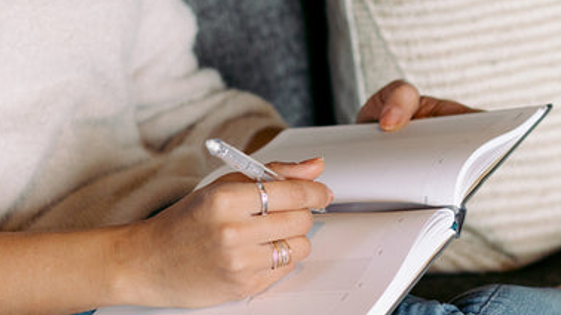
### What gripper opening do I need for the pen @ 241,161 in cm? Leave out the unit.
1.2

